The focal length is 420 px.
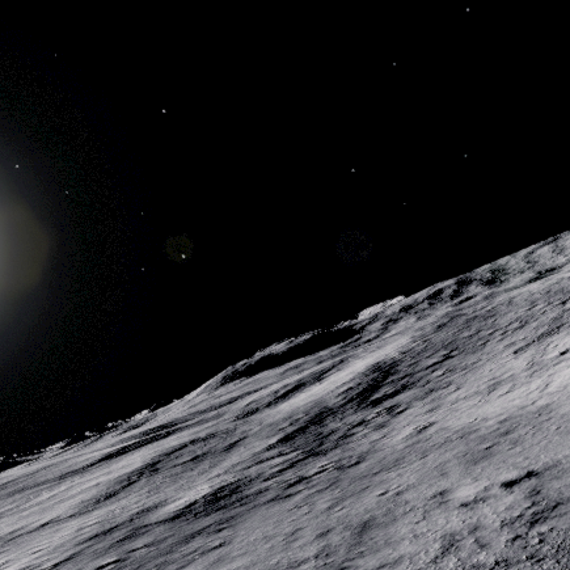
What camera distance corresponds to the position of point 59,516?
25269 mm

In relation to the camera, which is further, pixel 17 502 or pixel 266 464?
pixel 17 502

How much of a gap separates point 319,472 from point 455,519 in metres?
8.25

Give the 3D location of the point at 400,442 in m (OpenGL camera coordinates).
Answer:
(4.62, -6.38, -18.32)

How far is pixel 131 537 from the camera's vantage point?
54.0ft

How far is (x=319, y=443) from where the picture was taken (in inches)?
918

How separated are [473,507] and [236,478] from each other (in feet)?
43.5

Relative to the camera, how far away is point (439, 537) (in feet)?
31.9

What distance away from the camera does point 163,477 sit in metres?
27.1

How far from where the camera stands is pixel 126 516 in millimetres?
20070

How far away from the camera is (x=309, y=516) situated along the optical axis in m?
13.2

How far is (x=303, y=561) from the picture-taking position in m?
10.5

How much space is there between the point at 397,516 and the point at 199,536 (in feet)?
22.2

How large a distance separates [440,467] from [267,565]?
20.0 ft

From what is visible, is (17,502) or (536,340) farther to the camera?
(17,502)

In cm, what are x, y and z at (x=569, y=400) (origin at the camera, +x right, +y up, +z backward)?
(975, -391, -1576)

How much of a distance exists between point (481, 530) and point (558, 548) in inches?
63.5

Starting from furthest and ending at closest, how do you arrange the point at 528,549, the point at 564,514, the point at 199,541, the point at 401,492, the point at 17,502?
the point at 17,502
the point at 199,541
the point at 401,492
the point at 564,514
the point at 528,549

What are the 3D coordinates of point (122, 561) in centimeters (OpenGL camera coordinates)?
(-536, -893, -1412)

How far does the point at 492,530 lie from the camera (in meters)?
9.35

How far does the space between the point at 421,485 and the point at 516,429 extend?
4.23m

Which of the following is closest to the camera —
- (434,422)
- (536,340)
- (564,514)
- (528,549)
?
(528,549)

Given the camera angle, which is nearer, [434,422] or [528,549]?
[528,549]
